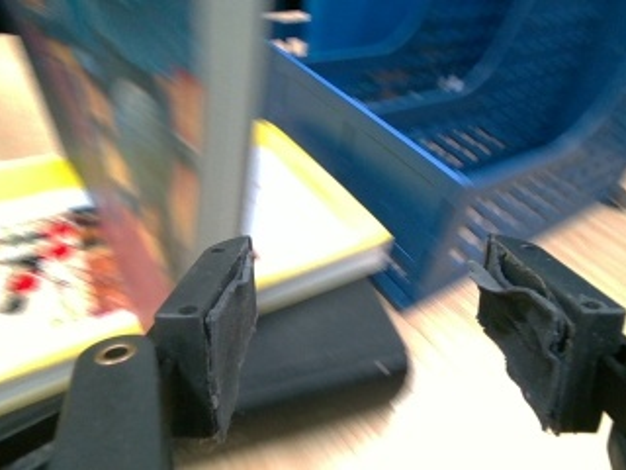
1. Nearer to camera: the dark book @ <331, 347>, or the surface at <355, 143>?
the dark book @ <331, 347>
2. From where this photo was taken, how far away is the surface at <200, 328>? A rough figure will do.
7 cm
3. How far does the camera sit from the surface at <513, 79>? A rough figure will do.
32 cm
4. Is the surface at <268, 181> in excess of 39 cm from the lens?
no
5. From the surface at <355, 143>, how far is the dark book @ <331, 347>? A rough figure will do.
12 cm
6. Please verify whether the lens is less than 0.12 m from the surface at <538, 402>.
yes
